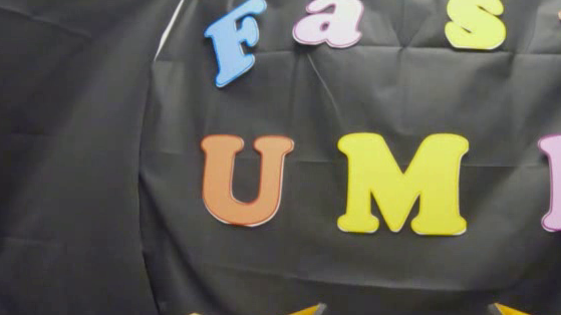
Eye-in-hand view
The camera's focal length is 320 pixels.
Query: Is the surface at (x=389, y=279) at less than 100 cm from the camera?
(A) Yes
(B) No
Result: A
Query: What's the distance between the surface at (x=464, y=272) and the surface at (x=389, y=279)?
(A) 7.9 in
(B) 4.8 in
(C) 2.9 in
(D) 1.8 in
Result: A
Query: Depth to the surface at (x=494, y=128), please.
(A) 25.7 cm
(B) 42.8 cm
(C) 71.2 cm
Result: C
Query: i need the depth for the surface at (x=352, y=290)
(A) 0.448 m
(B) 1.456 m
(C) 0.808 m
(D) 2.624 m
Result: C
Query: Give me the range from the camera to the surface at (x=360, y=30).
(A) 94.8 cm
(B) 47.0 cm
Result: A
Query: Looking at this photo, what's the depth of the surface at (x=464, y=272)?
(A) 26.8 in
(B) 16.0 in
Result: A
